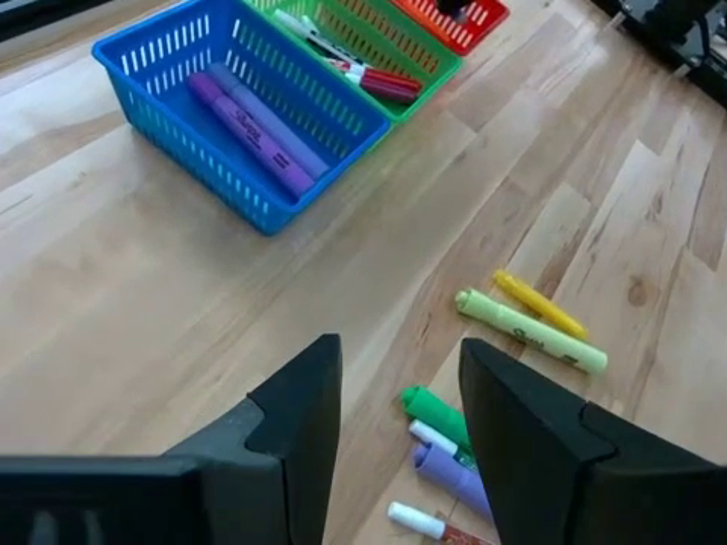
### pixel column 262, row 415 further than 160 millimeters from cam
No

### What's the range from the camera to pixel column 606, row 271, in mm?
425

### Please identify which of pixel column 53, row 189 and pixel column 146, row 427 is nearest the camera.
pixel column 146, row 427

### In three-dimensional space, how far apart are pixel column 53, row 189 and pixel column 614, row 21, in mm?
691

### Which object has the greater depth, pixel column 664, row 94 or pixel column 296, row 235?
pixel column 664, row 94

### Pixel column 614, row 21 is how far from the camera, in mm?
648

